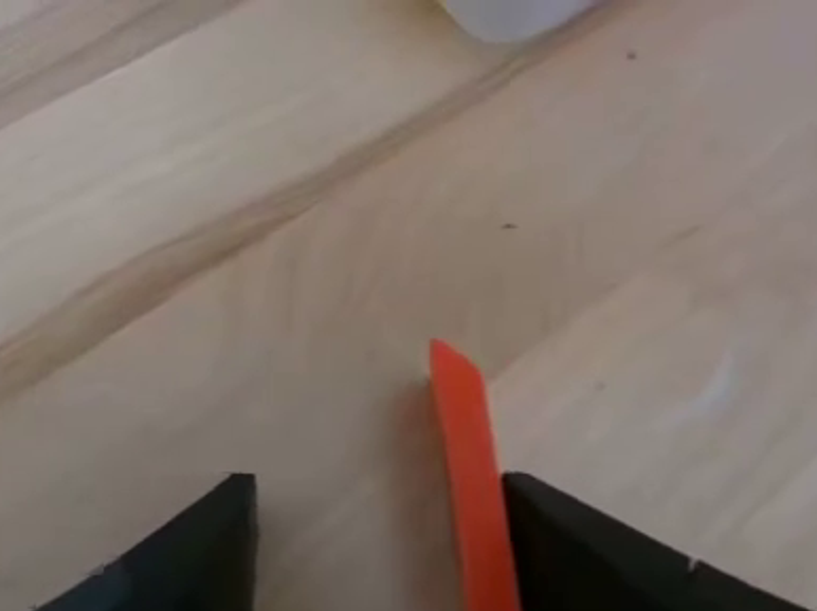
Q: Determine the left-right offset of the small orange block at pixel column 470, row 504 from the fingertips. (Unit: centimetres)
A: Right by 1.3 cm.
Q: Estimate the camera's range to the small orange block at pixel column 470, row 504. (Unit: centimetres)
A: Approx. 10.1 cm.
